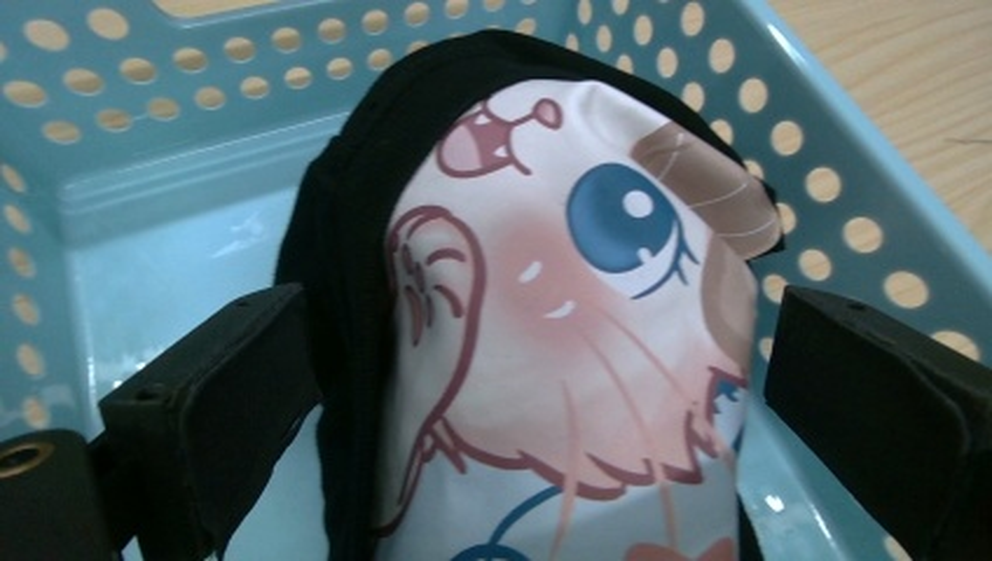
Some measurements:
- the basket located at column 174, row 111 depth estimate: 16.9 centimeters
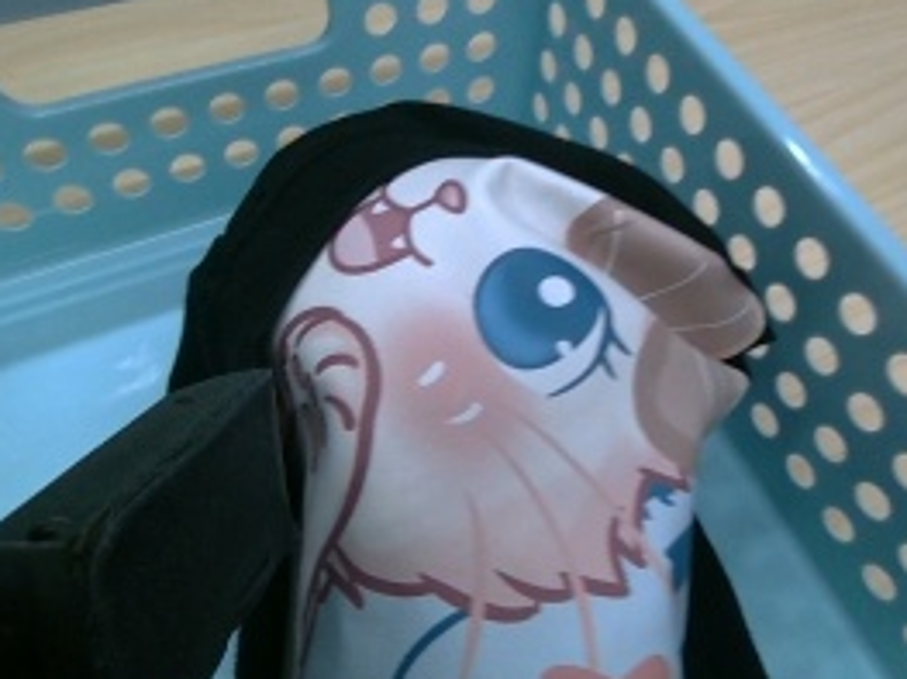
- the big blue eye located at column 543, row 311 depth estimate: 11.6 centimeters
